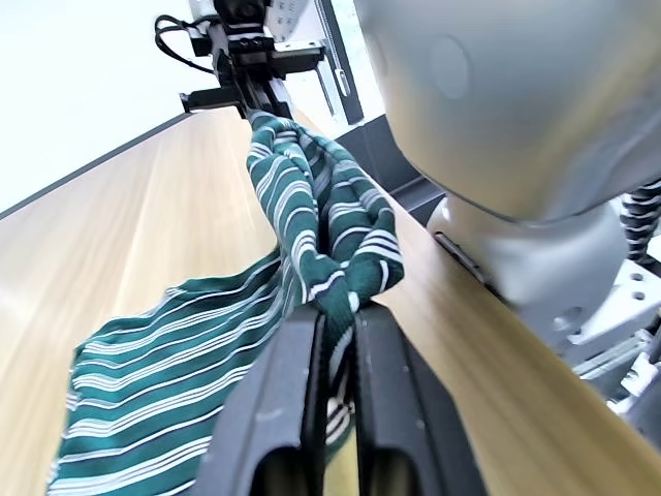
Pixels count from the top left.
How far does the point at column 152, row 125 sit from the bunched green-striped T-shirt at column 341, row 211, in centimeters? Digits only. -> 87.1
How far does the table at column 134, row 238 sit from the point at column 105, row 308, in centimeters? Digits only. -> 12.4
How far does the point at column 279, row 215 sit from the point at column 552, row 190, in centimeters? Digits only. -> 10.4
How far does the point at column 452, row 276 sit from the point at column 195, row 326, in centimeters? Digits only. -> 20.3
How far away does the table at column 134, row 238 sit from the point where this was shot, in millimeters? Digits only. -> 409
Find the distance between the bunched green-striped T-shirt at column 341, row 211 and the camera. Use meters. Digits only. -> 0.118
